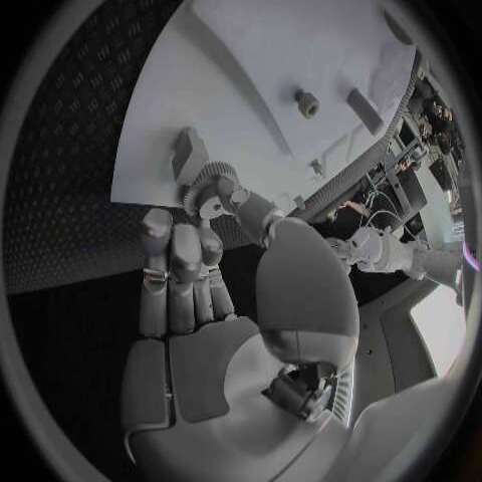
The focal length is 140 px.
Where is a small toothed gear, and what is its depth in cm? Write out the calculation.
Pixel: (210, 175)
Endpoints: (183, 202), (231, 166)
Size in pixels = sqrt((231 - 183)^2 + (202 - 166)^2) = 60 px
True size: about 5.1 cm
Depth = focal length * true size / size in pixels = 140 * 5.1 / 60 = 11.9 cm
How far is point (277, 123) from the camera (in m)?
0.084
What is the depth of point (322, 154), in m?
0.171
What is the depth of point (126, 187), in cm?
8.0
